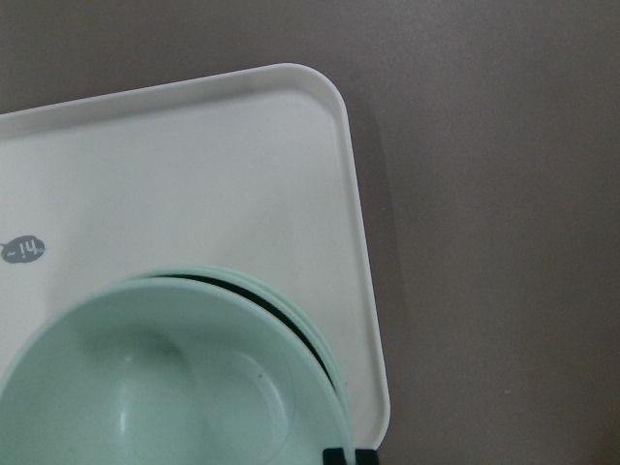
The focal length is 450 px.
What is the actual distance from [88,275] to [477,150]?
23.3 cm

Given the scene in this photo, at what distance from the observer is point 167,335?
212 mm

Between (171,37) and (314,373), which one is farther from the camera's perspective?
(171,37)

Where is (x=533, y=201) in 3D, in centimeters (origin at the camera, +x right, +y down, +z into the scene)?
(12.0, -1.6, 24.1)

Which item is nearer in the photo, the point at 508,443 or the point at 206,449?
the point at 206,449

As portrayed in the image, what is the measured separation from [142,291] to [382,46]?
183mm

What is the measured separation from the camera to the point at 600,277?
0.24 m

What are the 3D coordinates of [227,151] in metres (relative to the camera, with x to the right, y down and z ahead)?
(-0.048, -0.046, 0.258)

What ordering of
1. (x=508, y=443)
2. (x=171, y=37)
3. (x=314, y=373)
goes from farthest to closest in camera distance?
1. (x=171, y=37)
2. (x=508, y=443)
3. (x=314, y=373)

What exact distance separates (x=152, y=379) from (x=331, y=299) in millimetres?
99

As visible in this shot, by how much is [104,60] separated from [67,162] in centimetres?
6.5

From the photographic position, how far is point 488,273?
0.24 meters

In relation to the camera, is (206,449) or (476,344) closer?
(206,449)

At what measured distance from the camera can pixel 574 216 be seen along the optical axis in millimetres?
239

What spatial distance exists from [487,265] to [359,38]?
0.480 feet

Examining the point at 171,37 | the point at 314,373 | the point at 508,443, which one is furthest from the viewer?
the point at 171,37

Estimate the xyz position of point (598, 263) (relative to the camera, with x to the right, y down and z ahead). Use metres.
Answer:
(0.152, 0.017, 0.236)

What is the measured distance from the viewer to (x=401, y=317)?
24.5 centimetres

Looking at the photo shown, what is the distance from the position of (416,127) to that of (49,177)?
21.8 centimetres

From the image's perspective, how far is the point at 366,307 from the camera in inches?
9.57

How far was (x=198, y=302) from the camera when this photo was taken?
0.665ft

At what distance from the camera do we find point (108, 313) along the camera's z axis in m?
0.20

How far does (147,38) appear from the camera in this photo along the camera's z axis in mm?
269
